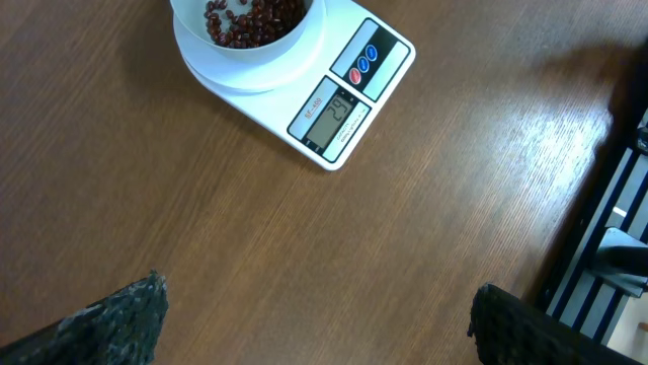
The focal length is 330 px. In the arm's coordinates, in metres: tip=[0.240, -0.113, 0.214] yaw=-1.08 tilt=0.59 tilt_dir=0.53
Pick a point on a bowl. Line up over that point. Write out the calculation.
Bowl: at (264, 56)
Going straight down, the gripper lands at: (329, 249)
Gap right in the image ≈ -0.056 m
Gap up in the image ≈ 0.163 m
Image right, in the arm's axes = (cos(yaw), sin(yaw)) = (cos(-1.08), sin(-1.08)) = (0.471, -0.882)
Image up, in the arm's axes = (-sin(yaw), cos(yaw)) = (0.882, 0.471)
Move = gap right × image right + gap up × image up = -0.056 × (0.471, -0.882) + 0.163 × (0.882, 0.471) = (0.117, 0.126) m
New position = tip + move = (0.240, -0.113) + (0.117, 0.126) = (0.357, 0.013) m
Distance to move = √(0.117² + 0.126²) = 0.172 m
Lined up before moving (within 0.02 m)? 0.172 ≥ 0.02, so no
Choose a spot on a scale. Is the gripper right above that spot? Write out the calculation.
Scale: at (314, 94)
Going straight down, the gripper lands at: (329, 249)
Gap right in the image ≈ -0.016 m
Gap up in the image ≈ 0.147 m
Image right, in the arm's axes = (cos(yaw), sin(yaw)) = (cos(-1.08), sin(-1.08)) = (0.471, -0.882)
Image up, in the arm's axes = (-sin(yaw), cos(yaw)) = (0.882, 0.471)
Move = gap right × image right + gap up × image up = -0.016 × (0.471, -0.882) + 0.147 × (0.882, 0.471) = (0.122, 0.083) m
New position = tip + move = (0.240, -0.113) + (0.122, 0.083) = (0.362, -0.030) m
Distance to move = √(0.122² + 0.083²) = 0.148 m
Lined up (within 0.02 m)? 0.148 ≥ 0.02, so no
